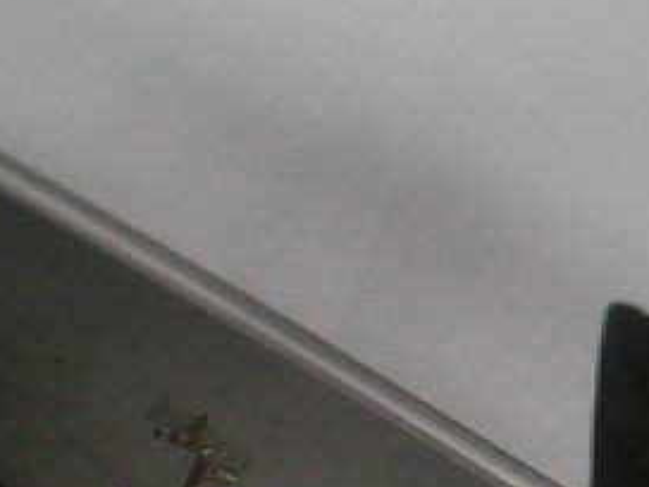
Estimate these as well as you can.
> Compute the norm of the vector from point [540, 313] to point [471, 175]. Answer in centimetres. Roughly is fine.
5 centimetres
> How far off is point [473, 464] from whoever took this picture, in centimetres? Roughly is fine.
41 centimetres
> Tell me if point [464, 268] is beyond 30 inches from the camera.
no
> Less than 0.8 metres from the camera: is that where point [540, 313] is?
yes
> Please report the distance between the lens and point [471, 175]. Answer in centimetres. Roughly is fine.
33 centimetres
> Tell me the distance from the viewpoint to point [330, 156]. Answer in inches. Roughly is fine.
14 inches
